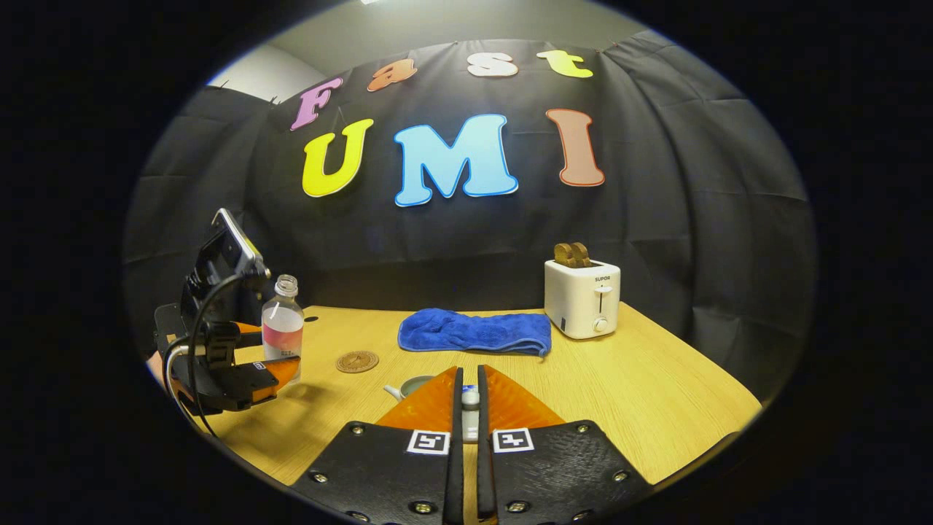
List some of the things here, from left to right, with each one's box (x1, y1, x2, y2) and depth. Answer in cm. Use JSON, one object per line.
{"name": "colorful letter sign", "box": [302, 119, 374, 197], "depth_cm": 64.7}
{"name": "round brown coaster", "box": [335, 351, 378, 373], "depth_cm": 38.7}
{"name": "colorful letter sign", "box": [394, 114, 518, 207], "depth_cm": 58.4}
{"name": "blue towel", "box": [398, 308, 551, 357], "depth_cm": 50.3}
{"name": "white toaster", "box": [544, 260, 620, 339], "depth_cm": 40.1}
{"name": "colorful letter sign", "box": [546, 109, 605, 186], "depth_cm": 56.4}

